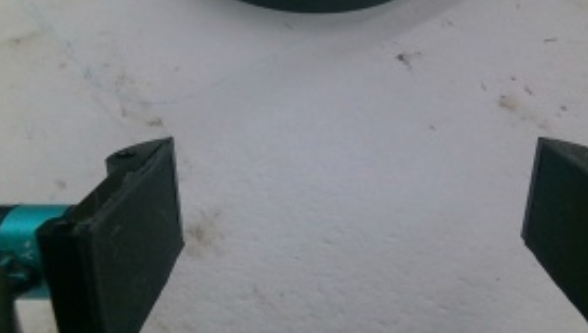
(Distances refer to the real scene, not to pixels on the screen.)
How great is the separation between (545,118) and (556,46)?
5.7 cm

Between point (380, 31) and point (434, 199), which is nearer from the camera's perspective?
point (434, 199)

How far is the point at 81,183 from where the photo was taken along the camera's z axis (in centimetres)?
17.2

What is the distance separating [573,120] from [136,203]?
0.191m

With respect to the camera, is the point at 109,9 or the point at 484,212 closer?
the point at 484,212

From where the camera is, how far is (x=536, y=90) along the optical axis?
21.2 cm

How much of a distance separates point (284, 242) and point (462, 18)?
0.163 m

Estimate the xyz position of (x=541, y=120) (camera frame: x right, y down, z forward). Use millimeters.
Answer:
(107, -20, 200)

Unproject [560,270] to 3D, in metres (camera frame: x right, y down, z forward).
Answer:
(0.054, 0.021, 0.093)

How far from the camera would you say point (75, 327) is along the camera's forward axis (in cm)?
7.3

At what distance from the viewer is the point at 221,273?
15.3 centimetres

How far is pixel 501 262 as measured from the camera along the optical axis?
158 millimetres

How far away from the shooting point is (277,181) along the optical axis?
0.575 feet

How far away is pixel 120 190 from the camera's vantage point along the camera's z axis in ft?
0.271

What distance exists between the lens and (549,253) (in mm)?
96

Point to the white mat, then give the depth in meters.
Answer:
(340, 138), 0.189 meters

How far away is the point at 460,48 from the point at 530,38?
0.041 m
